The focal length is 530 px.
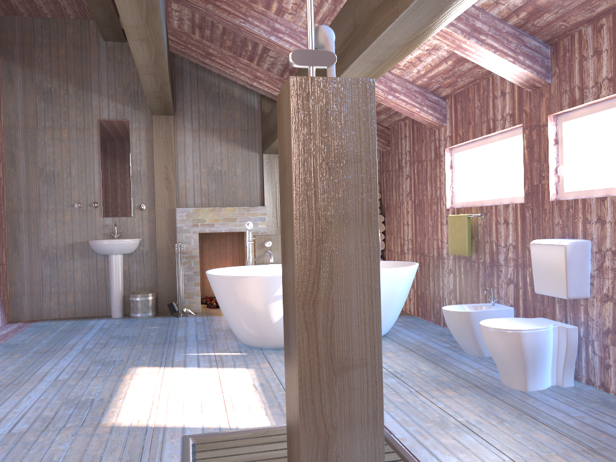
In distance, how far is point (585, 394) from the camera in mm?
3147

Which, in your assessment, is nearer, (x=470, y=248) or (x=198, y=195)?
(x=470, y=248)

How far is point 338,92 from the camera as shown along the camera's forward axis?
1.55 m

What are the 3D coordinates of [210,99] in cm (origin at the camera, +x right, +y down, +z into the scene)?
(-125, -169, 684)

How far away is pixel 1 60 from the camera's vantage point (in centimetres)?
632

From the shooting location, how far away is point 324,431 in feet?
5.08

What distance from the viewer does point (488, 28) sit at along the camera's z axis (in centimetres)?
350

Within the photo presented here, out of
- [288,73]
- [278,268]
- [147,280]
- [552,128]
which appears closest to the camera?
[552,128]

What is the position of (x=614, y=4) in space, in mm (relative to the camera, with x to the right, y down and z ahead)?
(1706, -1261, 2970)

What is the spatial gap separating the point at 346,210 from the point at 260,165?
554 cm

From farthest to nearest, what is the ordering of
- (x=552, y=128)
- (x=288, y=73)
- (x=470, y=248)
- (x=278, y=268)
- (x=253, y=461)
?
1. (x=288, y=73)
2. (x=278, y=268)
3. (x=470, y=248)
4. (x=552, y=128)
5. (x=253, y=461)

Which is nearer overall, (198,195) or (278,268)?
(278,268)

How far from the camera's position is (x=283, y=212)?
1700 mm

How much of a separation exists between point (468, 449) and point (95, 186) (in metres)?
5.51

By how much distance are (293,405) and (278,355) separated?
275cm

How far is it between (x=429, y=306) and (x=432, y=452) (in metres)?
3.26

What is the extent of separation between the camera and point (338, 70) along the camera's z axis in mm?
3380

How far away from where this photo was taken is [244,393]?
3352 millimetres

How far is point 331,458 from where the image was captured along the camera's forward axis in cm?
155

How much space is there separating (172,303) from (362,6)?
4.47 metres

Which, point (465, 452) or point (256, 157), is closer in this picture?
point (465, 452)

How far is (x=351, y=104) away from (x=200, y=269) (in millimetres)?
6721

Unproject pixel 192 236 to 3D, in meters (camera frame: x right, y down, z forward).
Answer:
(-1.43, 0.06, 6.60)
